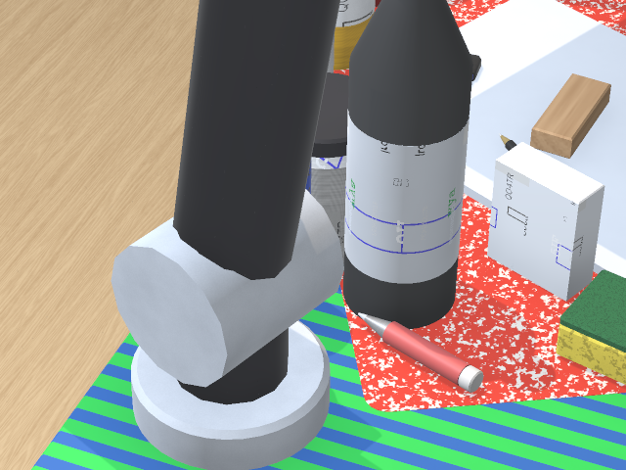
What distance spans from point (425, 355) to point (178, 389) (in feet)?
0.54

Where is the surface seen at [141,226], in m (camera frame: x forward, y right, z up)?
(2.739, -0.254, 0.012)

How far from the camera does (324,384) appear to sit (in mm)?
1135

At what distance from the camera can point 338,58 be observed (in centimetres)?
145.4

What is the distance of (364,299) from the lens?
1.22 metres

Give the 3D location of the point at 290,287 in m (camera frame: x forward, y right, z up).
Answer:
(1.073, -0.013, -0.030)

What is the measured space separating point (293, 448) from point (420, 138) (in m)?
0.20

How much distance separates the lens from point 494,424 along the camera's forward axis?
115.6cm

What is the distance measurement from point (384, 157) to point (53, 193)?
5.634 feet

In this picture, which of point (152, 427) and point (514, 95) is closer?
point (152, 427)

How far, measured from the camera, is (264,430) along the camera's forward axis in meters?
1.10

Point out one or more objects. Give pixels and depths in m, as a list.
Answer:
- block (570, 116): 1.370 m

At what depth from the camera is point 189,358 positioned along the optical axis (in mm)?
1076

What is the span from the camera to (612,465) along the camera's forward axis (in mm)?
1130

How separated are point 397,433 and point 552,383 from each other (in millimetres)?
110

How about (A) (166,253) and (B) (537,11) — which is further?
(B) (537,11)

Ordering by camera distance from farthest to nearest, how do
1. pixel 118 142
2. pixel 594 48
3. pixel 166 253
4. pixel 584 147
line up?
pixel 118 142, pixel 594 48, pixel 584 147, pixel 166 253

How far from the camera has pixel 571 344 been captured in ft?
3.91
